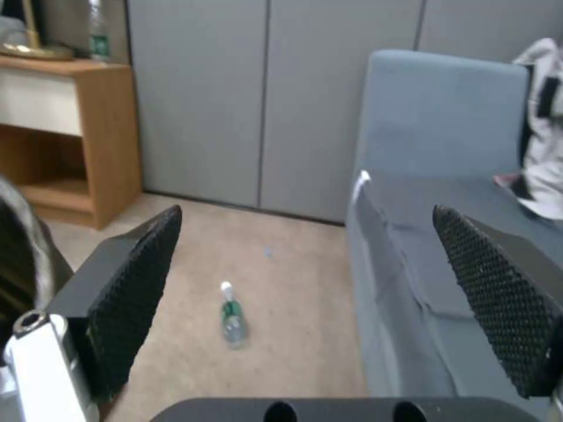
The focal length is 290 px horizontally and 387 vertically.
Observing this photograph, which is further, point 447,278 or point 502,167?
point 502,167

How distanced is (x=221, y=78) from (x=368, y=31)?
0.592 meters

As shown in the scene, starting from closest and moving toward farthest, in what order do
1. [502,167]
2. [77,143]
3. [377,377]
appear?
1. [377,377]
2. [502,167]
3. [77,143]

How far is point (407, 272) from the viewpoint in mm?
504

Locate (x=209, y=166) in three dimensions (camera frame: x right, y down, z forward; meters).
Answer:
(-0.324, -0.153, 1.320)

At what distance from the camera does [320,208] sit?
1312 millimetres

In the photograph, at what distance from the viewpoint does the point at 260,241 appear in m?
1.156

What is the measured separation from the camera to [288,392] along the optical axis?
2.218 feet

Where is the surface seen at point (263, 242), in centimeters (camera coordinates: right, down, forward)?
(-6.6, 9.8, 115.1)

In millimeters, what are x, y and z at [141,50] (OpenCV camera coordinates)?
(-581, -502, 1191)

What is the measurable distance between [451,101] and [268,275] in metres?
0.755

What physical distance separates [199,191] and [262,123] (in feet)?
1.322

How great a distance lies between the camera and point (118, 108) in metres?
1.141

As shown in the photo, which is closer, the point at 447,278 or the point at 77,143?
the point at 447,278

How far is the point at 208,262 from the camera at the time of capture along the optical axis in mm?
1008

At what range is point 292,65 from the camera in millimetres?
1128

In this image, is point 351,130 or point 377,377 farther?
point 351,130

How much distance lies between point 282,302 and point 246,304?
0.378ft

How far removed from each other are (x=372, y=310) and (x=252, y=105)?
82.5 centimetres

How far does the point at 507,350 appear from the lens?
0.271 ft

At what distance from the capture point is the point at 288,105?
118.3 centimetres

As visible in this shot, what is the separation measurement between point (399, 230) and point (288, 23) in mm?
782

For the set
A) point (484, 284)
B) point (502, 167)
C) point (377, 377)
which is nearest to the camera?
point (484, 284)
